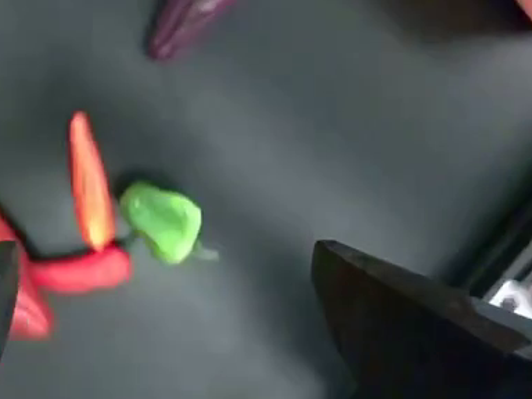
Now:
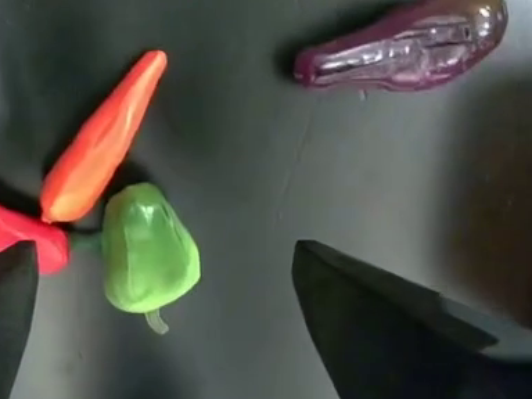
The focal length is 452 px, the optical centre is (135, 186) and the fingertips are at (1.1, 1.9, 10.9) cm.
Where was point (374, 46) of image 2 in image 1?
[178, 5]
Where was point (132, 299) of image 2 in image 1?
[171, 254]
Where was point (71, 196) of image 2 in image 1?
[96, 226]
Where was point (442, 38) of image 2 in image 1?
out of view
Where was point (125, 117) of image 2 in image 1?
[86, 165]
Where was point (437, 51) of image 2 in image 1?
out of view
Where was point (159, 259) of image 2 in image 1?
[166, 221]
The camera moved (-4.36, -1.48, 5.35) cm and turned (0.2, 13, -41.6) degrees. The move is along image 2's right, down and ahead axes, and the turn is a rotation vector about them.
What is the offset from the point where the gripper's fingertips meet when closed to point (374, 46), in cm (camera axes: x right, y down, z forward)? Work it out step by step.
Same point in image 1: (178, 5)
Lens distortion: small
Without the rotation = (178, 5) rotated by (-0.2, -13, 41.6) degrees = (190, 49)
Shift in x = 190 - 374 = -184 px
Pixels from centre = 190 - 135 = 55 px
Depth = (focal length · move right - pixels from centre · move ahead) / shift = (452 · (-4.36) - 55 · 5.35) / (-184) = (-1970.72 - 294.25) / (-184) = -2264.97 / (-184) = 12.3 cm
Right of the camera = (x - centre x) · depth / focal length = (374 - 135) · 12.3 / 452 = 6.5 cm
Down from the camera = (y - centre y) · depth / focal length = (46 - 186) · 12.3 / 452 = -3.8 cm
From the fingertips = (right, down, depth) - fingertips = (6.5, -3.8, 12.3) - (1.1, 1.9, 10.9) = (5.4, -5.7, 1.4) cm
Between the fingers? no
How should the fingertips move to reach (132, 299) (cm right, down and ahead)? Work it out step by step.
Same point in image 1: (171, 254)
Lens distortion: small
Without the rotation = (171, 254) rotated by (-0.2, -13, 41.6) degrees = (21, 227)
Shift in x = 21 - 132 = -111 px
Pixels from centre = 21 - 135 = -114 px
Depth = (focal length · move right - pixels from centre · move ahead) / shift = (452 · (-4.36) - (-114) · 5.35) / (-111) = (-1970.72 - (-609.9)) / (-111) = -1360.82 / (-111) = 12.3 cm
Right of the camera = (x - centre x) · depth / focal length = (132 - 135) · 12.3 / 452 = -0.1 cm
Down from the camera = (y - centre y) · depth / focal length = (299 - 186) · 12.3 / 452 = 3.1 cm
From the fingertips = (right, down, depth) - fingertips = (-0.1, 3.1, 12.3) - (1.1, 1.9, 10.9) = (-1.2, 1.2, 1.4) cm
Between the fingers? maybe
